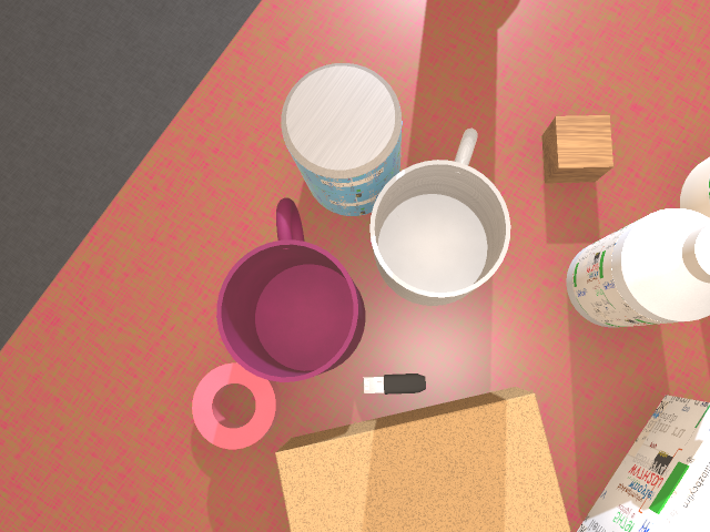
Query: Let me check the distance from the mug at column 439, row 228 to the plug at column 395, row 384.
Options: 5 in | 3 in
Result: 5 in
Query: What distance separates the plug at column 395, row 384 from the camera?
Options: 32 in | 60 in | 17 in
Result: 17 in
Query: I need the actual distance from the surface at column 708, row 486 to the bottle at column 660, row 269, not the on-screen one.
Options: 15 in | 9 in | 3 in | 5 in
Result: 5 in
Query: How far from the camera would you say the mug at column 439, row 228 is?
Options: 17 in | 6 in | 12 in | 9 in
Result: 17 in
Query: Guess how far the bottle at column 660, row 269 is from the lens.
Options: 12 in | 24 in | 6 in | 47 in
Result: 12 in
